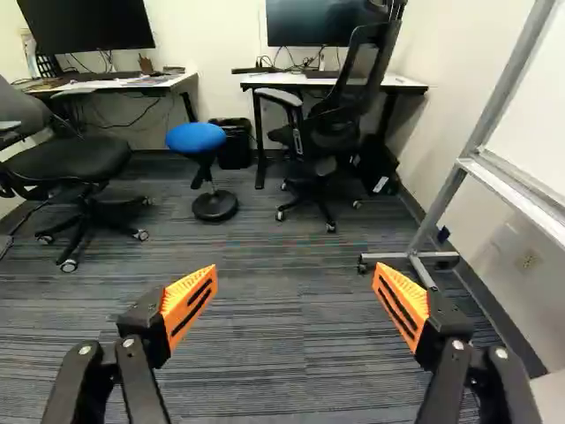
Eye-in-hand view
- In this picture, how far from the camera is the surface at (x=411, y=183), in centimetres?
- The depth is 158.7 cm.
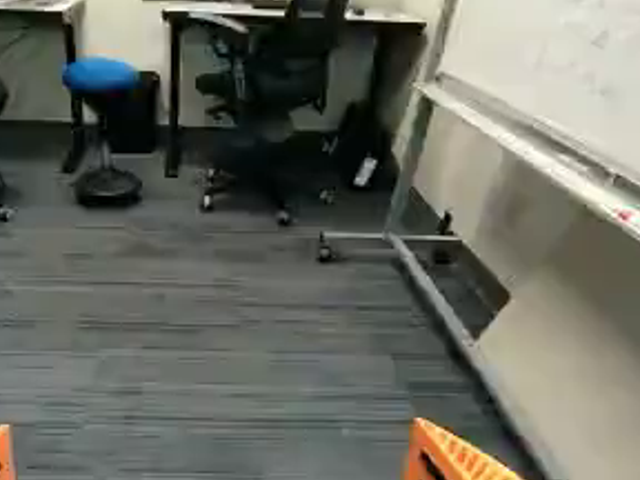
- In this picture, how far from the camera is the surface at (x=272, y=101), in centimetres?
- The depth is 230.8 cm.
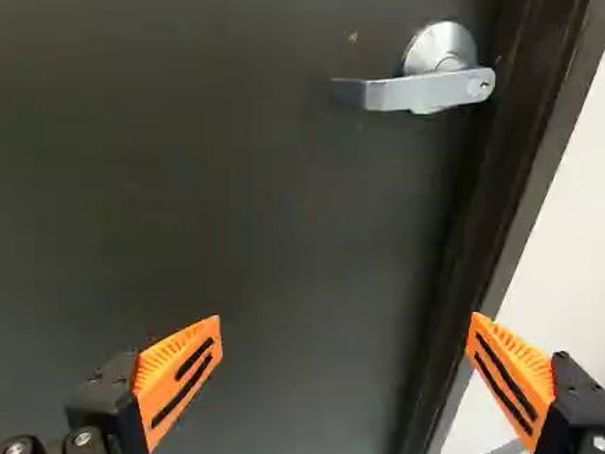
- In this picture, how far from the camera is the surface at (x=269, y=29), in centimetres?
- The depth is 29.7 cm.
